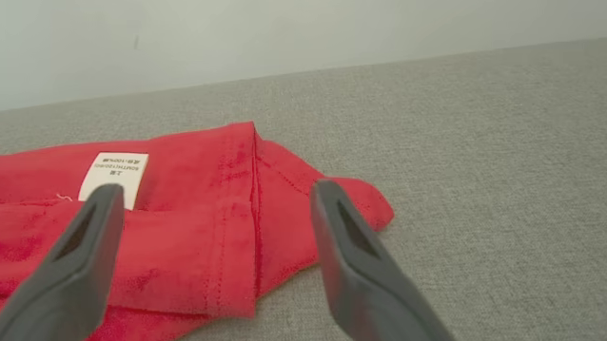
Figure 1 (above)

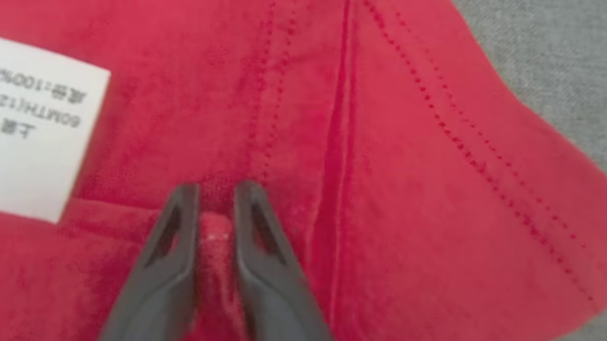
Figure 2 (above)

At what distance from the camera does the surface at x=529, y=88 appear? 12.9 centimetres.
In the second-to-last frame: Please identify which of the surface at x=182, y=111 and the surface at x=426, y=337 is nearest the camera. The surface at x=426, y=337.
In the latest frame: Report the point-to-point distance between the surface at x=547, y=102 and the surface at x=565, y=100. 0.6 centimetres.
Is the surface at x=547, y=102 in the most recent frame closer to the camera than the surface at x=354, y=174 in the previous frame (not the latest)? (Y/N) Y.
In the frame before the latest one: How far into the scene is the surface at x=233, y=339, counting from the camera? 18.2 centimetres.
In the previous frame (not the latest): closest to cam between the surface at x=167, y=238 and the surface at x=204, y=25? The surface at x=167, y=238.
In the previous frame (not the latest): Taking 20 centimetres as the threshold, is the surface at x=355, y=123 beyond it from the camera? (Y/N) Y.
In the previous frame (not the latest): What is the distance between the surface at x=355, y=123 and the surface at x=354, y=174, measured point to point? 5.7 centimetres.
